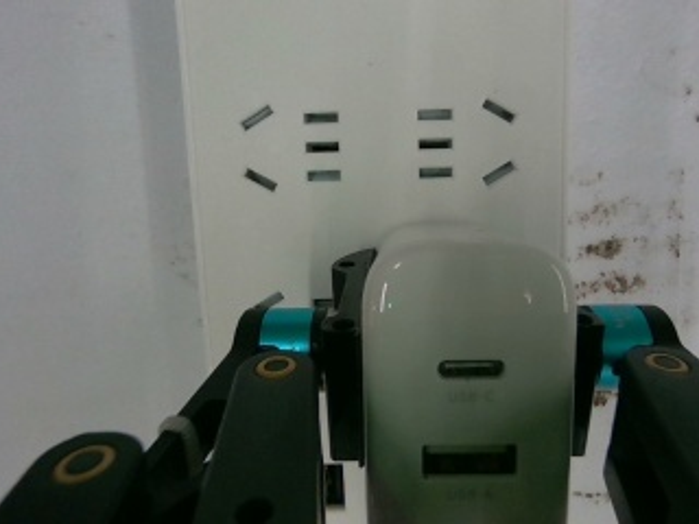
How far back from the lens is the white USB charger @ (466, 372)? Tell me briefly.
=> Somewhere near 6.9 cm.
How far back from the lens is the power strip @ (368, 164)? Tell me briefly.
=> Somewhere near 10.6 cm.
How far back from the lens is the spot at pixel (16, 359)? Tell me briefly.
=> Somewhere near 15.1 cm.
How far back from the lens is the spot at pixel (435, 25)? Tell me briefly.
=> Somewhere near 10.1 cm.
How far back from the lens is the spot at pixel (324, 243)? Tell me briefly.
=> Somewhere near 11.0 cm.
